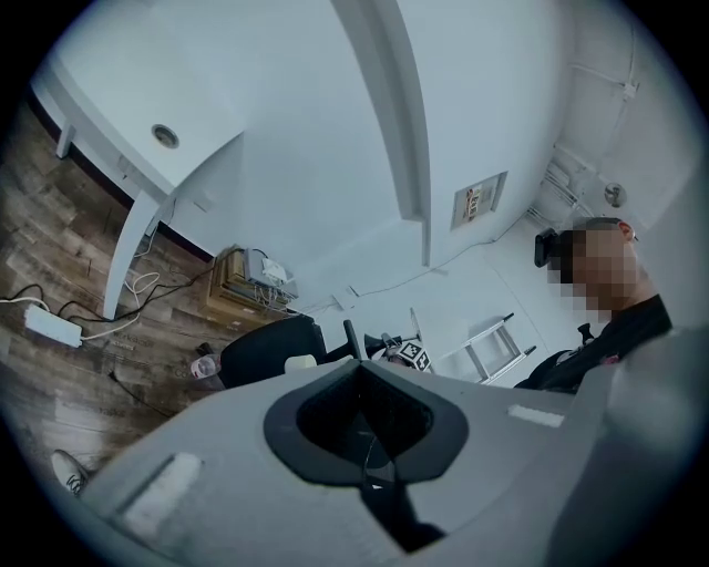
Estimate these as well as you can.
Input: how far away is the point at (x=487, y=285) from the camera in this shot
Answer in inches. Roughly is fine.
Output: 57
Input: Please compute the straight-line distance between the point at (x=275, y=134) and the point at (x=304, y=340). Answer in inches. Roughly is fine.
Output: 35
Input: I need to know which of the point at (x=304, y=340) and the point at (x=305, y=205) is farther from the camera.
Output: point at (x=305, y=205)
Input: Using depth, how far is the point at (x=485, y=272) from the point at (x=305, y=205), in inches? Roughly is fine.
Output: 70
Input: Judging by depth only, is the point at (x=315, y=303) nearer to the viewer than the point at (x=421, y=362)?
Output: no
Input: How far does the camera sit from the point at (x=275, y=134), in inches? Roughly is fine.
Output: 21
